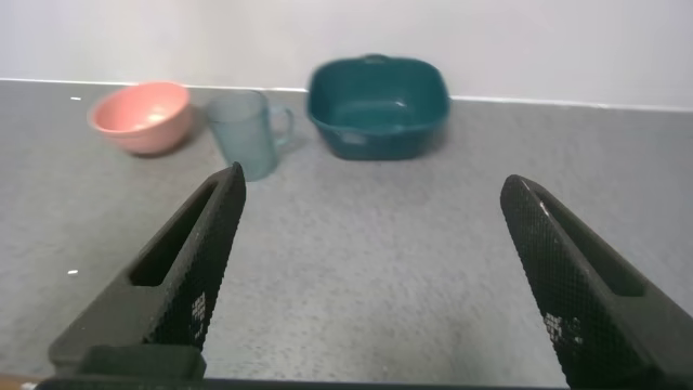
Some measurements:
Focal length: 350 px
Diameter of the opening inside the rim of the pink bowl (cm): 13.0
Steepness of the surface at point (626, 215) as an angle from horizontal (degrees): 0
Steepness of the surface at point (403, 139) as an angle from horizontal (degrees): 70
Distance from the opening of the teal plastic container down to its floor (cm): 7.9
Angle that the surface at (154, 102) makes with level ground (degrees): 65
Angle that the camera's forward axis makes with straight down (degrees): 44
